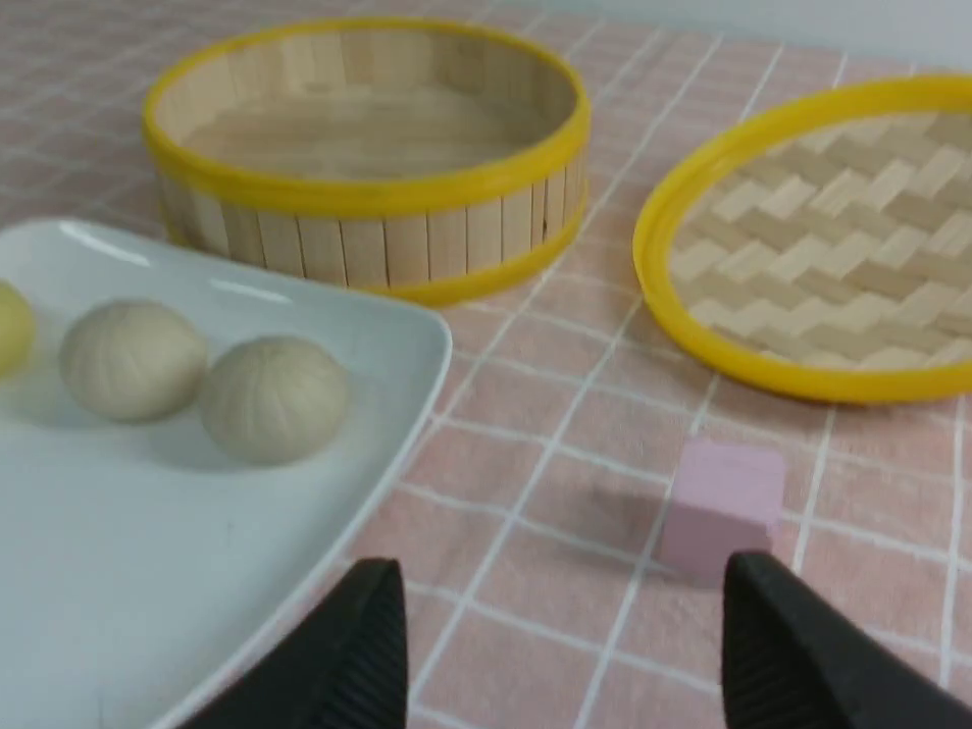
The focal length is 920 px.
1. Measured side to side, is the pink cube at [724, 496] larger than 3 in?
no
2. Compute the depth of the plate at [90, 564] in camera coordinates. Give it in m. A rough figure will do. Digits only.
0.31
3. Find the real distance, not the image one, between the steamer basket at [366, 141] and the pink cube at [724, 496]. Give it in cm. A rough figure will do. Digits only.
32
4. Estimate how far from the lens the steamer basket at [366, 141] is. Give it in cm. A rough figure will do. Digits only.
52
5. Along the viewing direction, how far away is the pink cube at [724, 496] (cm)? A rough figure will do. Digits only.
29
